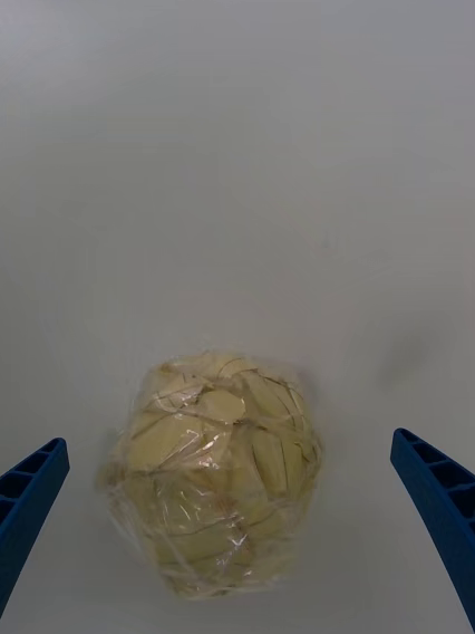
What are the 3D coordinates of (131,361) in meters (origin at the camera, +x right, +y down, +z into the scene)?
(-0.041, 0.017, 0.167)

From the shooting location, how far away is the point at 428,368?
163mm

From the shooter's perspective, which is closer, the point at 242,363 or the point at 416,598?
the point at 242,363

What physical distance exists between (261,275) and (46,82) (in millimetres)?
125

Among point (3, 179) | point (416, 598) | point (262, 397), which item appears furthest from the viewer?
point (3, 179)

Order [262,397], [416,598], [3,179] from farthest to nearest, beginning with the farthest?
[3,179]
[416,598]
[262,397]

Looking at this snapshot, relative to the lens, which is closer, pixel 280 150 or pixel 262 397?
pixel 262 397

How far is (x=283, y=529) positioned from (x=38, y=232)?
0.143m

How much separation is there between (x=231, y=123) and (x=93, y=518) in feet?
0.535

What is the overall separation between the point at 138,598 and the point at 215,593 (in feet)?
0.198

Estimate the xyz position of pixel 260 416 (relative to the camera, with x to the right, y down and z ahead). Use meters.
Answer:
(0.006, 0.026, 0.113)

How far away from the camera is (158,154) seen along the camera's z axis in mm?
179

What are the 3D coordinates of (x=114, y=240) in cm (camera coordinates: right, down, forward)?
(-4.9, -3.0, 17.4)

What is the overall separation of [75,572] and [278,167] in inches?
6.76

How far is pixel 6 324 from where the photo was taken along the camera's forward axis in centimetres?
17.0

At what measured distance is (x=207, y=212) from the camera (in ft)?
0.573

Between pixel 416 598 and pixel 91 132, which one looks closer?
pixel 416 598

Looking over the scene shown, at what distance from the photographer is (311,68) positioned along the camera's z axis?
18.2 centimetres

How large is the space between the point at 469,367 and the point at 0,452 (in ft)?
0.589

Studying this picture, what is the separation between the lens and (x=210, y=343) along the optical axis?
0.167m

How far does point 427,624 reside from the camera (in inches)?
5.93

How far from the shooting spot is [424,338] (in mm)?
165

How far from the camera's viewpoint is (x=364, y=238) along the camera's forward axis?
0.171 metres
